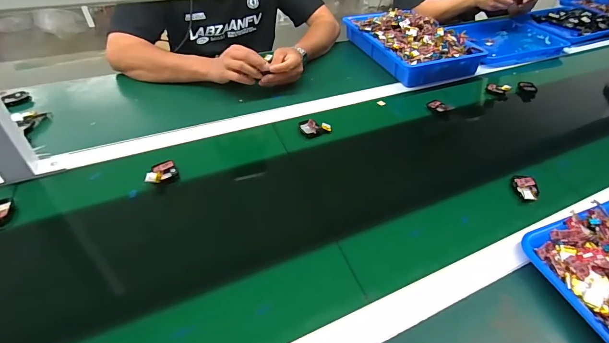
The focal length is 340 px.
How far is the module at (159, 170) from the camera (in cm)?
55.4
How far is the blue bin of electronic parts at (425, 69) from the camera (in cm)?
94.9
